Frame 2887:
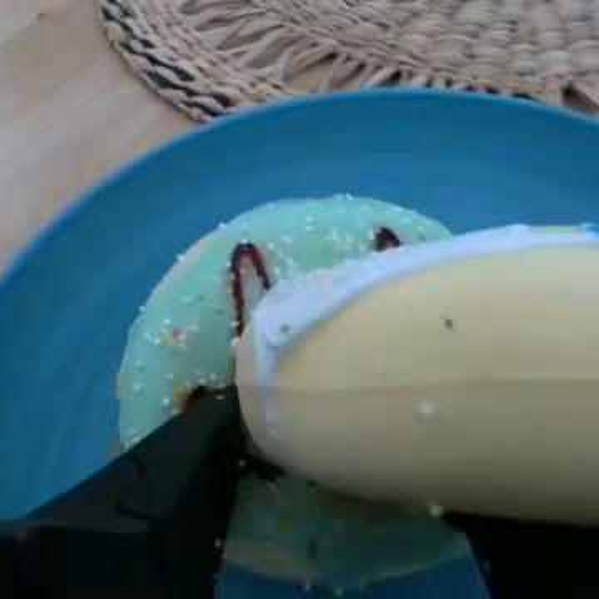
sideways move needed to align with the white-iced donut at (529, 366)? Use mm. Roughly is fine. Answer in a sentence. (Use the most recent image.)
It's 15 mm right.
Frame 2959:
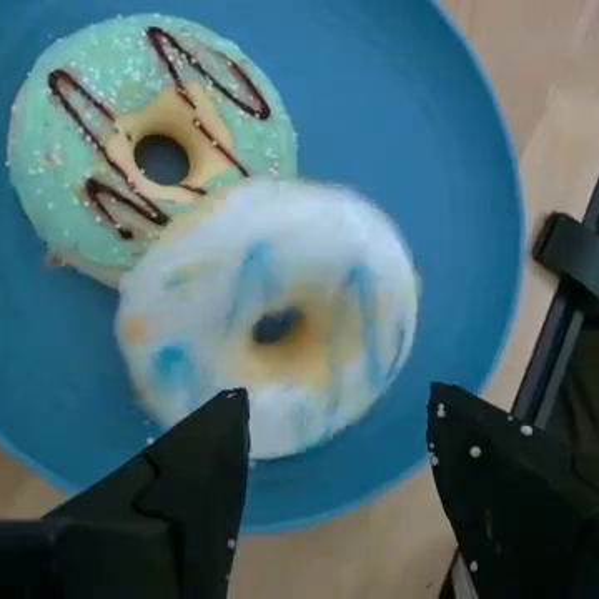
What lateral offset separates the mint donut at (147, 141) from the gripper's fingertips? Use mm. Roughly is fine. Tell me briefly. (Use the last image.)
About 54 mm left.
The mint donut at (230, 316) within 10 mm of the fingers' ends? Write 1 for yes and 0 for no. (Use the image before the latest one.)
0
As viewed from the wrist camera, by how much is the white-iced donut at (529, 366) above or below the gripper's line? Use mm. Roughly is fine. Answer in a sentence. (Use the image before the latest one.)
It's 31 mm up.
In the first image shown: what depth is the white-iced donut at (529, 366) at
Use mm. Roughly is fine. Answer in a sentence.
The depth is 54 mm.
